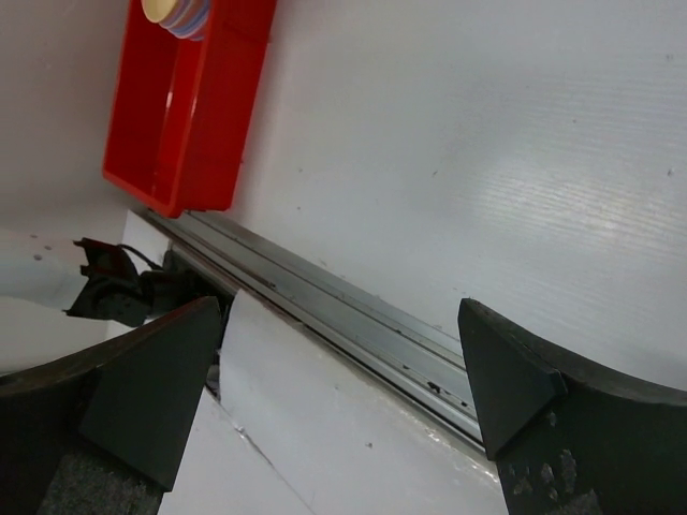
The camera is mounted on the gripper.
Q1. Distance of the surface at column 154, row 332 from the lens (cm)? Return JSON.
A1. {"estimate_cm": 10.6}

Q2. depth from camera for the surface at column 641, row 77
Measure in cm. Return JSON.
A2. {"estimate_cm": 22.8}

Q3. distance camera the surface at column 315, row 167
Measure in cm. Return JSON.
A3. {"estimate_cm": 41.3}

